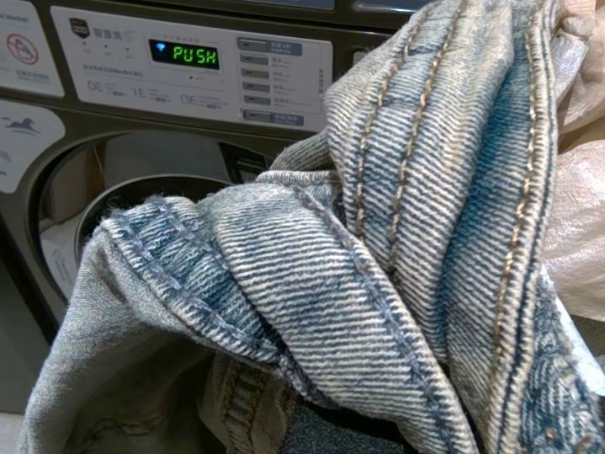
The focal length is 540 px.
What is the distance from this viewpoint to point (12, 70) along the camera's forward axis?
641 mm

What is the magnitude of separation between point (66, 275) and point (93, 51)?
41.3 centimetres

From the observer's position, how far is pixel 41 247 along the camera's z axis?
86.8 centimetres

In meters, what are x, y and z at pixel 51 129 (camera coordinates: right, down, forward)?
(-0.289, -0.114, 0.686)

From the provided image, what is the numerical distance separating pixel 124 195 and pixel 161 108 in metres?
0.174

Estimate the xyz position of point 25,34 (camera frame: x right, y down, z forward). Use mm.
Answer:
(-278, -196, 601)

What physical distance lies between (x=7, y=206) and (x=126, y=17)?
15.51 inches

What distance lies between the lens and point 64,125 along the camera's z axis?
2.217 ft

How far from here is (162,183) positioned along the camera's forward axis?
2.367 ft

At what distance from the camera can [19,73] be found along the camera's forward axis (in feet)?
2.098

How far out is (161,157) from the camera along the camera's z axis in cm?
68.8

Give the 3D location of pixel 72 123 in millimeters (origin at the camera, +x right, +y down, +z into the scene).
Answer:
(-259, -119, 670)

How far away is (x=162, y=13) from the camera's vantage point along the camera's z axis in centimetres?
54.2

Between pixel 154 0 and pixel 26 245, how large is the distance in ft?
1.631

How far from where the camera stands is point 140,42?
0.570 metres

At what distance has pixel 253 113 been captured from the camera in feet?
1.960
